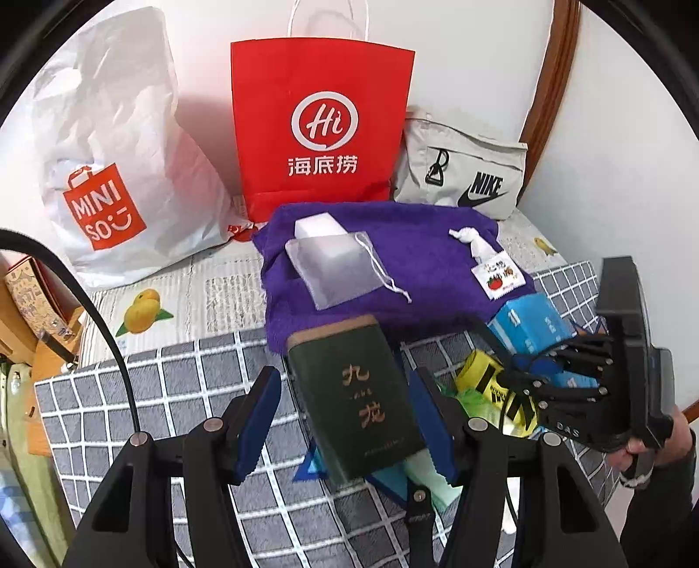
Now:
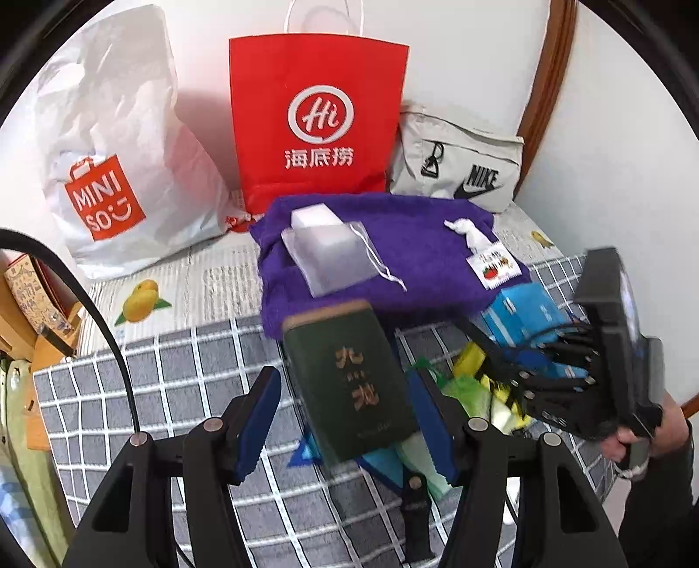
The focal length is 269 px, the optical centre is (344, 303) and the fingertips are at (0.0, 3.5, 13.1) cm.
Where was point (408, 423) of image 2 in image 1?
[413, 441]
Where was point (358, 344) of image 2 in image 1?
[365, 361]
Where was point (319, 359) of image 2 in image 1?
[324, 375]
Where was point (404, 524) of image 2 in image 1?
[408, 535]
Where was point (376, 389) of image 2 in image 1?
[382, 407]
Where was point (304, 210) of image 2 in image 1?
[308, 220]
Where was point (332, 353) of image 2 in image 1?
[339, 371]
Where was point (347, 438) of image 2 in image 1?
[353, 456]
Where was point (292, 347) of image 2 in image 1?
[297, 362]
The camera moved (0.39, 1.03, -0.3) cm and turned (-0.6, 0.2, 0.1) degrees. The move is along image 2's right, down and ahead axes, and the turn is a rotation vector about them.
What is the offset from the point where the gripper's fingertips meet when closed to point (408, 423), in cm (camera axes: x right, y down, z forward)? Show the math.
In image 1: (413, 441)
Lens distortion: too large to triangulate
Estimated depth ≈ 17.2 cm
Right of the camera ≈ 4.5 cm
Down from the camera ≈ 8.4 cm
Offset = (right, down, depth) − fingertips = (4.5, 8.4, 17.2) − (0.0, 3.5, 13.1) = (4.5, 4.9, 4.1) cm
Between the fingers? no
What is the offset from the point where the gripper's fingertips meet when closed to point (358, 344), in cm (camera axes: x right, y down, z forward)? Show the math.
In image 1: (365, 361)
Lens distortion: small
With the camera's turn undone = (365, 361) rotated by (0.6, -0.2, -0.1) degrees = (364, 358)
Disparity in y = 358 − 344 = 14 px
Pixels from centre = 358 − 303 = 55 px
Depth = (focal length × move down − pixels from centre × move ahead) ÷ disparity = (269 × 1.03 − 55 × (-0.3)) ÷ 14 = (277.07 − (-16.5)) ÷ 14 = 293.57 ÷ 14 = 21.0 cm
Right of the camera = (x − centre x) × depth ÷ focal length = (358 − 344) × 21.0 ÷ 269 = 1.1 cm
Down from the camera = (y − centre y) × depth ÷ focal length = (344 − 303) × 21.0 ÷ 269 = 3.2 cm
Offset = (right, down, depth) − fingertips = (1.1, 3.2, 21.0) − (0.0, 3.5, 13.1) = (1.1, -0.3, 7.9) cm
Between the fingers? no
